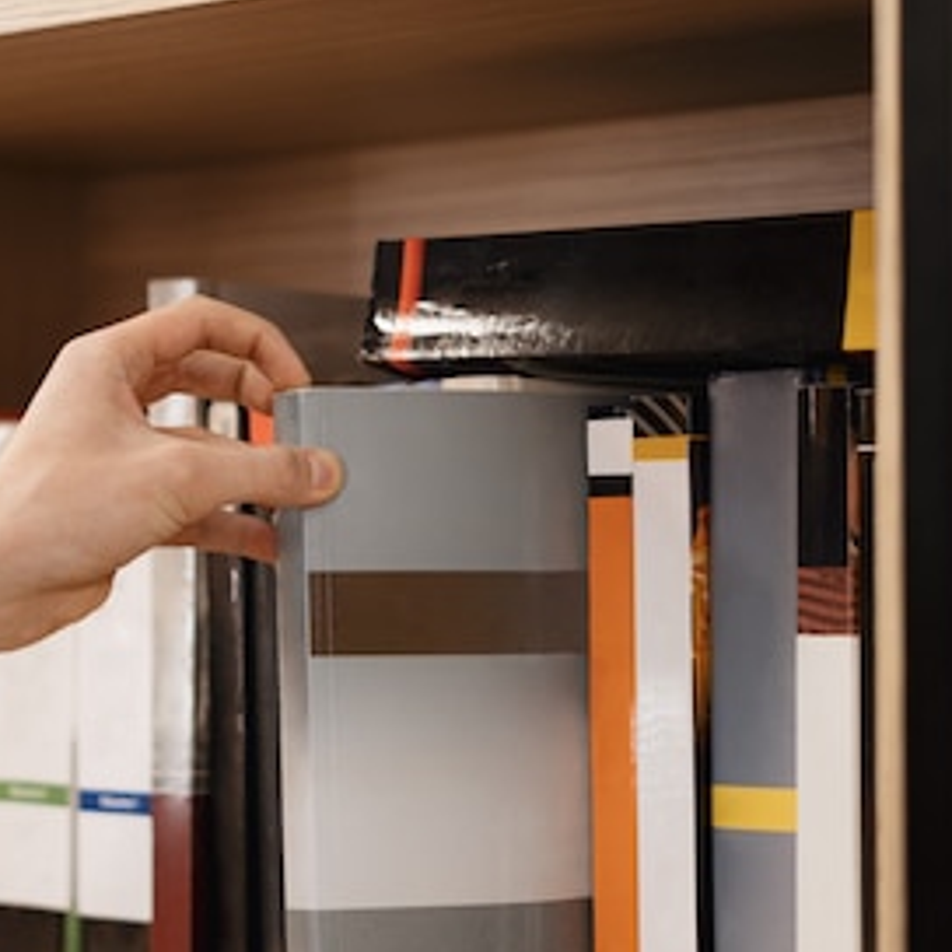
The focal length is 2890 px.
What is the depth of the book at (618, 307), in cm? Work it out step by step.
Edge pixels: (362, 326), (874, 291)
Actual size ≈ 21.4 cm
Size in pixels = √((874 − 362)² + (326 − 291)²) = 513 px
Distance from the camera = focal length × actual size / size in pixels = 2890 × 21.4 / 513 = 120.6 cm
